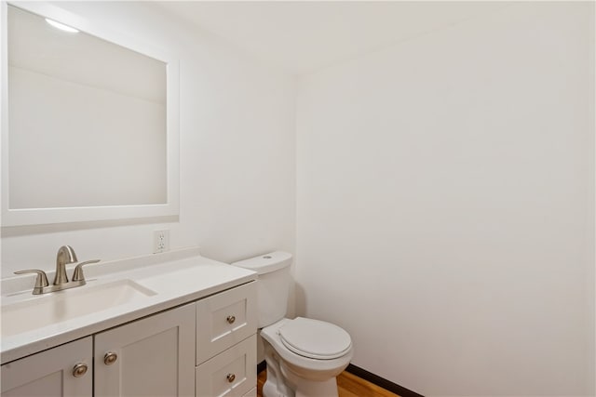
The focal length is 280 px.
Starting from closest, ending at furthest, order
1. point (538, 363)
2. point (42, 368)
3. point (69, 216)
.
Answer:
point (42, 368), point (69, 216), point (538, 363)

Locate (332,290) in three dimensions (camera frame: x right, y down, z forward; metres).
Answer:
(0.25, 0.67, 2.03)

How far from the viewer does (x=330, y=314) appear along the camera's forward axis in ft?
6.72

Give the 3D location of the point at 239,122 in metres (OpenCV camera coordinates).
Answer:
(-0.37, -0.49, 1.79)

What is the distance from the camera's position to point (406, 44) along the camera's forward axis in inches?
65.9

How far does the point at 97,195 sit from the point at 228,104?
88cm

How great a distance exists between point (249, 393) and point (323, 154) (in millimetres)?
1496

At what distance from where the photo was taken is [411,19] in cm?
149

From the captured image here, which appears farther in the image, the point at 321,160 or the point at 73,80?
the point at 321,160

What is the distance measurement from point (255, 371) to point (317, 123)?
1.61 m

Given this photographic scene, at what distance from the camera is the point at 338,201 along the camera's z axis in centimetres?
199

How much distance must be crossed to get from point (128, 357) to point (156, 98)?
3.75 feet

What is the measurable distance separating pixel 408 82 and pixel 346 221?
37.5 inches

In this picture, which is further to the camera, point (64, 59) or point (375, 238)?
point (375, 238)

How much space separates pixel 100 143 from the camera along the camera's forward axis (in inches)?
48.5

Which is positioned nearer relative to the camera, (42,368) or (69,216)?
(42,368)

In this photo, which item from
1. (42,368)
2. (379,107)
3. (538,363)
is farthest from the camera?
(379,107)

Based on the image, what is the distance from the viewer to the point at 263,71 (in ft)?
6.38

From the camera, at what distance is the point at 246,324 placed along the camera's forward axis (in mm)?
1233

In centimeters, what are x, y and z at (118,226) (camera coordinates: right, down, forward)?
(-81, 13, 127)

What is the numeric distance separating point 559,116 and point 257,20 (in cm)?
153

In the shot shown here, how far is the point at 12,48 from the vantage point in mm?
1002

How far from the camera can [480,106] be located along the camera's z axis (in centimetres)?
145
